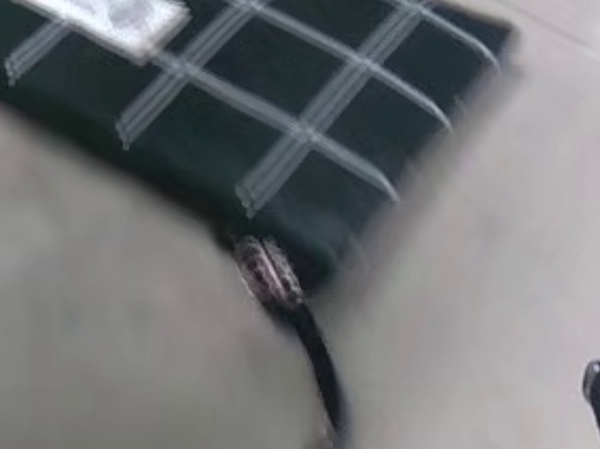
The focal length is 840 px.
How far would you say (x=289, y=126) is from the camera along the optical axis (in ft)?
0.71

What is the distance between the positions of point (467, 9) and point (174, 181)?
0.409ft

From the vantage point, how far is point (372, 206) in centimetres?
20.8

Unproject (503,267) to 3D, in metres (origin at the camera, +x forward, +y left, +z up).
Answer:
(0.213, -0.049, -0.011)

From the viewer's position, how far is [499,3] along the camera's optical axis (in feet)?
0.95

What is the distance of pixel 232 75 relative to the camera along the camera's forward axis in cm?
22.3

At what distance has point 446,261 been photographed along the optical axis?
211 millimetres

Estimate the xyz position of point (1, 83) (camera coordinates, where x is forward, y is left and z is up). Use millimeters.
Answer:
(213, 78, 37)

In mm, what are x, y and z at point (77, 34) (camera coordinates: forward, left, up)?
(224, 60, 51)

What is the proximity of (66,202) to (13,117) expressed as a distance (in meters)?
0.03

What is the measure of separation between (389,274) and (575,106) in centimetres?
9.4

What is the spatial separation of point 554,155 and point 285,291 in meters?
0.10

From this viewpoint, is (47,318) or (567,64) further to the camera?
(567,64)

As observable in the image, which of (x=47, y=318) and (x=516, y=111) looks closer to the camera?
(x=47, y=318)

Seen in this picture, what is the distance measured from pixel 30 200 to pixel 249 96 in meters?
0.06

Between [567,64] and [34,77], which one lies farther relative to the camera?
[567,64]

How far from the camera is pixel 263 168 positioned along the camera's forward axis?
20.5cm

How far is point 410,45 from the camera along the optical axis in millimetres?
250

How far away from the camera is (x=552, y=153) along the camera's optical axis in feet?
0.81

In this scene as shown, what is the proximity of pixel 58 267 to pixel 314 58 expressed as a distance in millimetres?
92

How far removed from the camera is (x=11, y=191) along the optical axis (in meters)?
0.20
